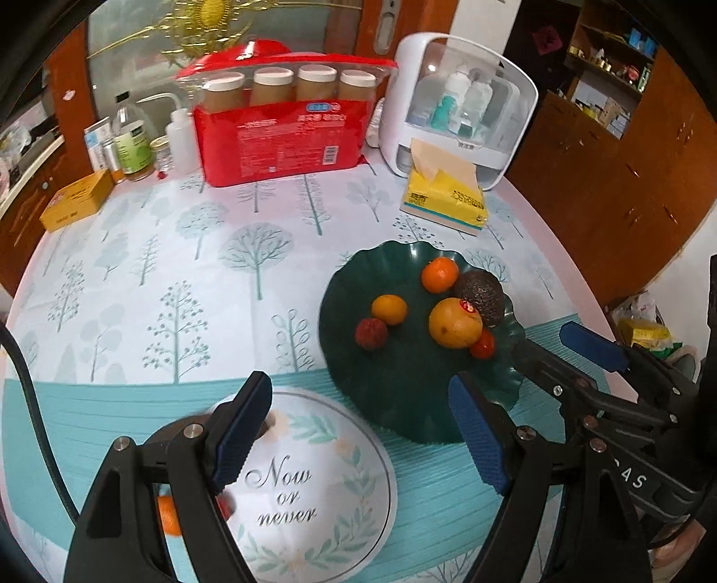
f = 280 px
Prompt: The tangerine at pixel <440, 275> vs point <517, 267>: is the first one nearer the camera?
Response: yes

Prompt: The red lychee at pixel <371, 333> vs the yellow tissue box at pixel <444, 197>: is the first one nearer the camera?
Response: yes

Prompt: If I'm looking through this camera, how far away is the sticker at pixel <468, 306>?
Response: ~25.5 centimeters

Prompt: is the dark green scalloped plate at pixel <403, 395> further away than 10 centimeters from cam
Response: yes

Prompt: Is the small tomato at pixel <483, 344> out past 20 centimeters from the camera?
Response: yes

